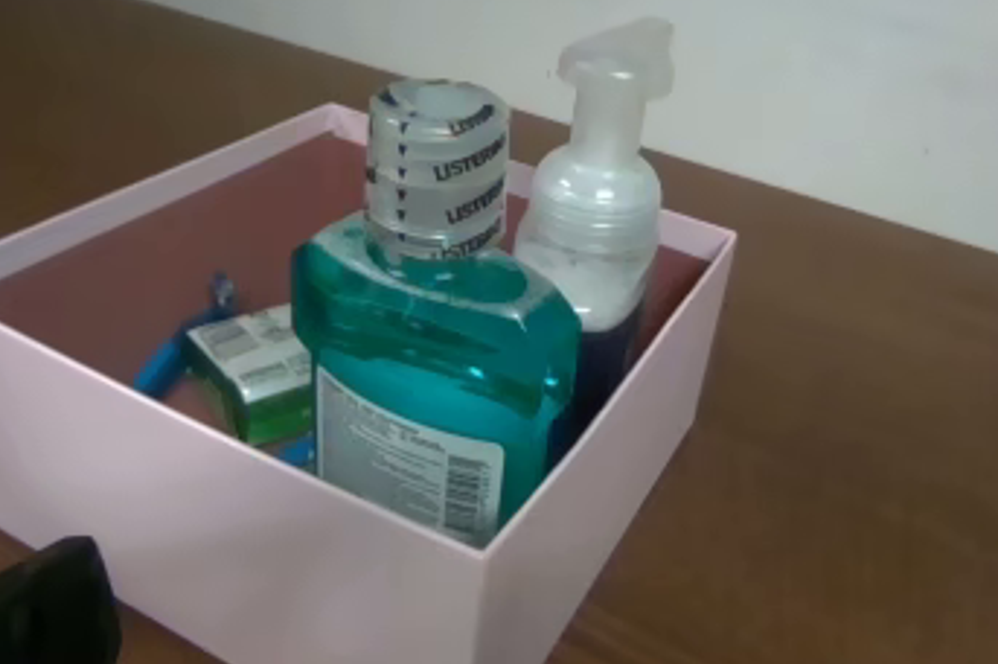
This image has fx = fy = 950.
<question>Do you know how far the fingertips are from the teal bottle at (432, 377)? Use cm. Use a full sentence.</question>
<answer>The straight-line distance between the gripper tips and the teal bottle at (432, 377) is 13.5 cm.</answer>
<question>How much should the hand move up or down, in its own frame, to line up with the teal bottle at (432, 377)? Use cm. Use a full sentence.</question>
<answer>The gripper's vertical error to the teal bottle at (432, 377), expressed in its own frame, is 5.2 cm down.</answer>
